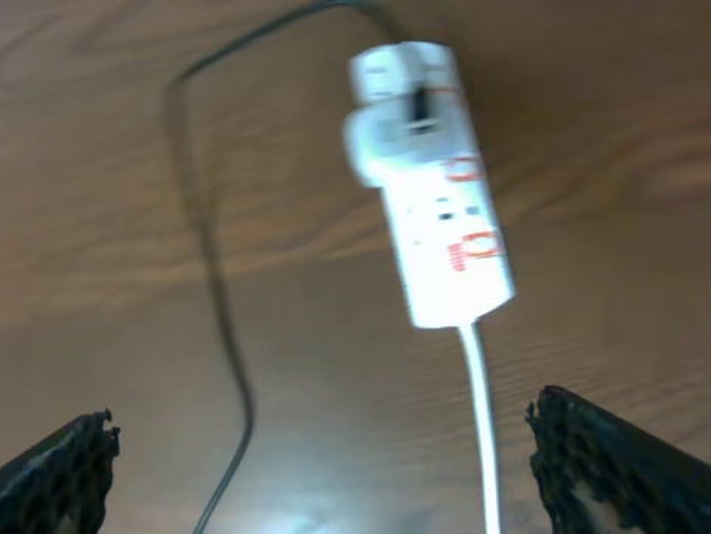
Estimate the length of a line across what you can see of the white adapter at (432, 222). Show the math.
Physical size ≈ 29.6 cm
Edge pixels: (385, 46), (496, 459)
Size in pixels = √((496 - 385)² + (459 - 46)²) = 428 px
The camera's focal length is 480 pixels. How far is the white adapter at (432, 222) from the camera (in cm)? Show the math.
Depth = focal length · physical size / size in pixels = 480 · 29.6 / 428 = 33.2 cm
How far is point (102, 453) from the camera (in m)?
0.10
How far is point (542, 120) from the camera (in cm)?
34.5
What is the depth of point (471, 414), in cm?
32.4
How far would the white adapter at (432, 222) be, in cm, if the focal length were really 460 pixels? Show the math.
Depth = focal length · physical size / size in pixels = 460 · 29.6 / 428 = 31.8 cm
